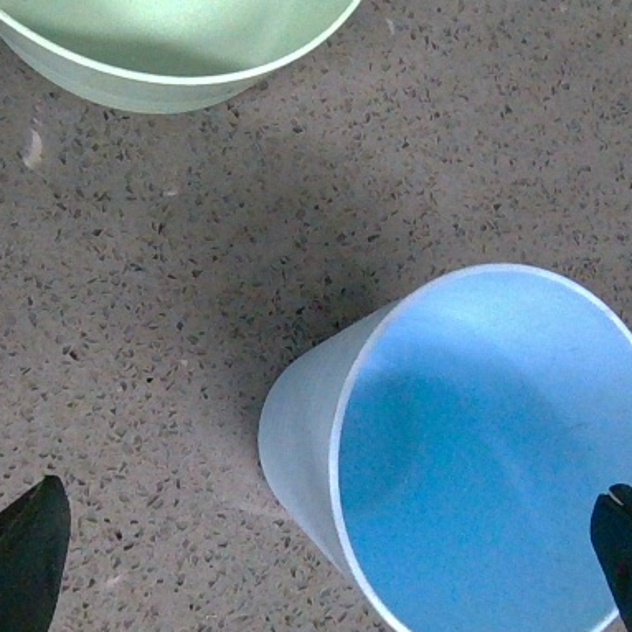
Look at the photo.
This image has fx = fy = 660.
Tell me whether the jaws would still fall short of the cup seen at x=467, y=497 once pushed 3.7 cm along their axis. Yes
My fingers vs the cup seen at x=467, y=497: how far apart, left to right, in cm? Right: 4.5 cm
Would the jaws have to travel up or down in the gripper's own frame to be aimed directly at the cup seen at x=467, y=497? Down
